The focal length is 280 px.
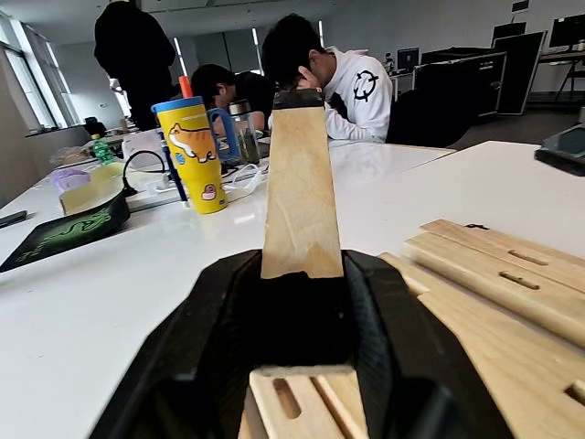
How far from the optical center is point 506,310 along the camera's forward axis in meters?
0.228

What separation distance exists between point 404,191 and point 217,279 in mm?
465

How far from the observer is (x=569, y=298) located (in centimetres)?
20.5

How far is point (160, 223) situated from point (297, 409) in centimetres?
49.6

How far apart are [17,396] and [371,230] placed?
0.403 meters

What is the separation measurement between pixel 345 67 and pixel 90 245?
968mm

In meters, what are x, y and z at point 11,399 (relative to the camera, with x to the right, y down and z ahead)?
(-0.249, 0.138, 0.232)

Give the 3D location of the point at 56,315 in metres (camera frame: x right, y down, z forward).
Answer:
(-0.292, 0.092, 0.333)

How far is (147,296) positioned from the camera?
336 millimetres

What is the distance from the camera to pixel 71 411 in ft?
0.704

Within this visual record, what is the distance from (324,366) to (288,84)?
1069 mm

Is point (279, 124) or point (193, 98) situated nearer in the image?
point (279, 124)

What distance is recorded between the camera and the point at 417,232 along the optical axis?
0.357 metres

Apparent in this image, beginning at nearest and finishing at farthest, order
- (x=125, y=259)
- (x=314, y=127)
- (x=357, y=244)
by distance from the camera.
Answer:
(x=314, y=127) < (x=357, y=244) < (x=125, y=259)

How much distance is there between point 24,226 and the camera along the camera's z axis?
0.708 m

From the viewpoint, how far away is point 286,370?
7.8 centimetres

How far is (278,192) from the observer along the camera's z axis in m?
0.110

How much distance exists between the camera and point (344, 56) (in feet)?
3.326

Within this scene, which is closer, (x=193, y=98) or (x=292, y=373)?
(x=292, y=373)

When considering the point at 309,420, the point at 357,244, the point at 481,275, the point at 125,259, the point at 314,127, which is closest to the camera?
the point at 314,127

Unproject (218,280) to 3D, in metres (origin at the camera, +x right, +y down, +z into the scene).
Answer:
(-0.021, 0.011, 0.073)

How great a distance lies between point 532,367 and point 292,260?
0.171 m

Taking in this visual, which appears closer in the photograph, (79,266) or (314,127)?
(314,127)
